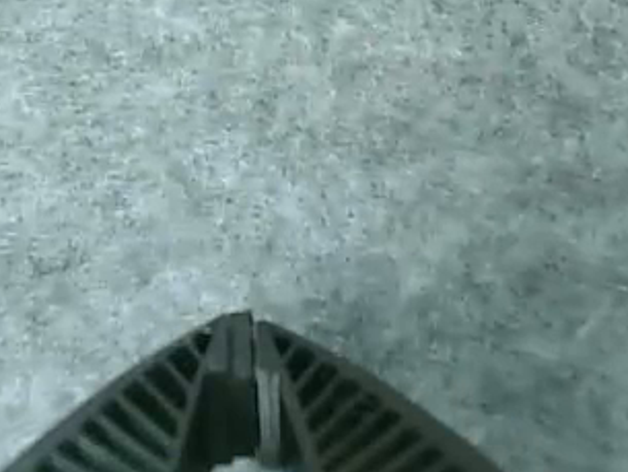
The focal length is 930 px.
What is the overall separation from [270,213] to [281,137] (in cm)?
1.7

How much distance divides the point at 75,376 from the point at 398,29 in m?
0.097

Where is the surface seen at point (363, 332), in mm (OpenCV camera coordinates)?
(9, 18, 175)

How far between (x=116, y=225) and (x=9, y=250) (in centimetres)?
2.0

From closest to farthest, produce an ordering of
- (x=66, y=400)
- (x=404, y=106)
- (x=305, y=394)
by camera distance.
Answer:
(x=305, y=394) < (x=66, y=400) < (x=404, y=106)

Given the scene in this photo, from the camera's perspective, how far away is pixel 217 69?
193 millimetres

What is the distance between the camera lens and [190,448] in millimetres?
106

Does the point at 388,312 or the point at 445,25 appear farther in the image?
the point at 445,25

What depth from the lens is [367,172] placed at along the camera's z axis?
18.6cm

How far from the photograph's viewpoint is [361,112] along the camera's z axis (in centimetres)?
19.1

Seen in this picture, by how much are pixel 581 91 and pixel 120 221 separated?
3.90 inches

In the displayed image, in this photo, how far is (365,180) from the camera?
0.186 meters

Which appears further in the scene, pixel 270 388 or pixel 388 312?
pixel 388 312

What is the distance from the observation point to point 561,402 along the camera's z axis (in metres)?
0.172

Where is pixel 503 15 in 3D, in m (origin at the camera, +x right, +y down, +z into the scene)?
(0.041, -0.048, 0.201)

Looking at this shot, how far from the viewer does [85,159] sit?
18.4 centimetres

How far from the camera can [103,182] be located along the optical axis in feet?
0.600

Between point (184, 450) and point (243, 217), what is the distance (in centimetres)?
8.3

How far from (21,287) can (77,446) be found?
0.264ft

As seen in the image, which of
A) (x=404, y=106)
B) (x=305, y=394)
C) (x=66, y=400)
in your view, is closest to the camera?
(x=305, y=394)

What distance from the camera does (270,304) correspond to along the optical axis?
0.578 feet

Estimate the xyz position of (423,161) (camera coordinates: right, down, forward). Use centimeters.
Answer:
(2.2, -1.5, 18.8)
